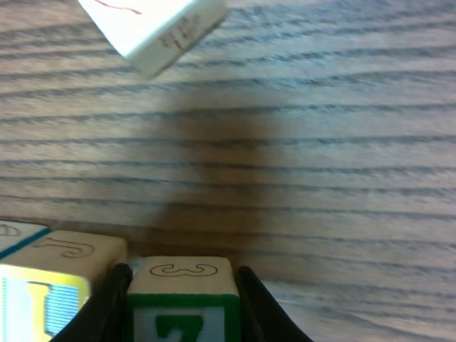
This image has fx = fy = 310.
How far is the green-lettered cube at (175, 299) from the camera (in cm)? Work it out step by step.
Physical size ≈ 2.7 cm
Opposite edges: (128, 299), (238, 299)
Apparent size = 238 − 128 = 110 px
Distance = focal length × physical size ÷ apparent size = 310 × 2.7 ÷ 110 = 7.6 cm
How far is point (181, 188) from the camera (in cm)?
10.6
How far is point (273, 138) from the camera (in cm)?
10.0
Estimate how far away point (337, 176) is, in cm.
9.9
